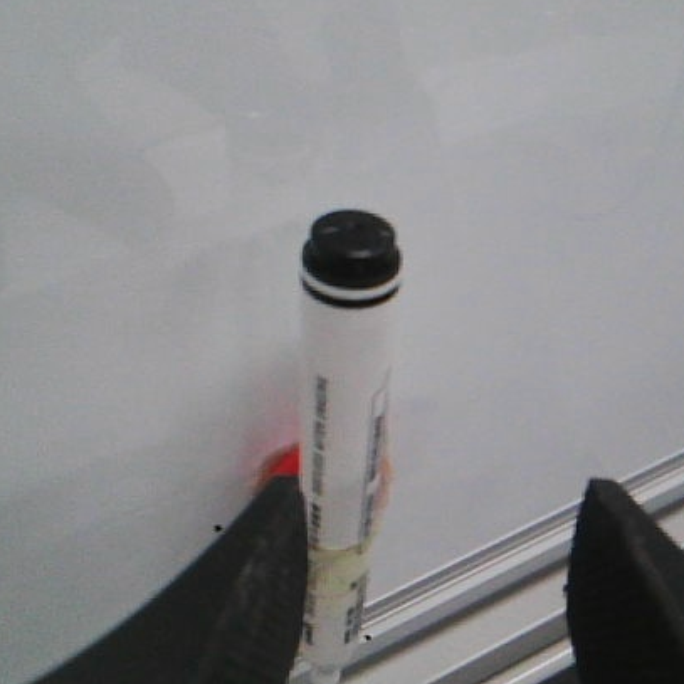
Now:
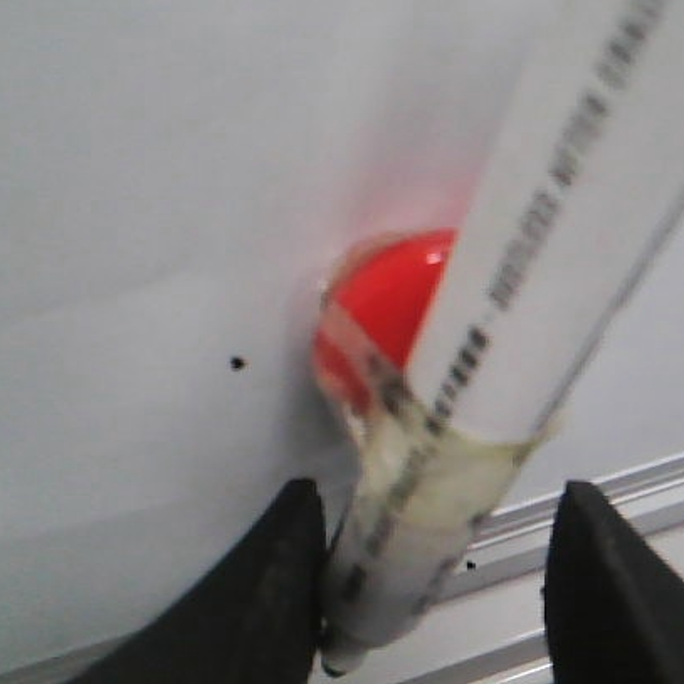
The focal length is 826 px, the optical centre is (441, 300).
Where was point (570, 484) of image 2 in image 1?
on the gripper
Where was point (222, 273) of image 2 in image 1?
[206, 467]
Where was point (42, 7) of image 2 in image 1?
[131, 372]
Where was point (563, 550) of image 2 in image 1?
on the gripper
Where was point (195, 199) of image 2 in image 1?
[194, 435]
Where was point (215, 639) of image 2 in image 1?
on the gripper
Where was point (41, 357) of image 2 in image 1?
[110, 526]
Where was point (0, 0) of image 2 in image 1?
[114, 373]
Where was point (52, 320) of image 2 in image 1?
[118, 505]
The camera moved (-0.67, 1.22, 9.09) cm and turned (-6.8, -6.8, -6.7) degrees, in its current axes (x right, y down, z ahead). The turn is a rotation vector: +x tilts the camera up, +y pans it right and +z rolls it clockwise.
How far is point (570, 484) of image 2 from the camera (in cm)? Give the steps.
Same point in image 1: it moves with the camera, so can't triangulate
Estimated depth ≈ 11.3 cm
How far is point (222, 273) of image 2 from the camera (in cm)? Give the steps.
Same point in image 1: (206, 467)
Lens distortion: small
Corrected for the turn = (206, 467) rotated by (6.8, 6.8, 6.7) degrees = (300, 342)
Parallax in x = 300 − 222 = 78 px
Pixels from centre = 300 − 441 = -141 px
Depth = (focal length × move right − pixels from centre × move ahead) ÷ parallax = (826 × (-0.67) − (-141) × 9.09) ÷ 78 = (-553.42 − (-1281.69)) ÷ 78 = 728.27 ÷ 78 = 9.3 cm
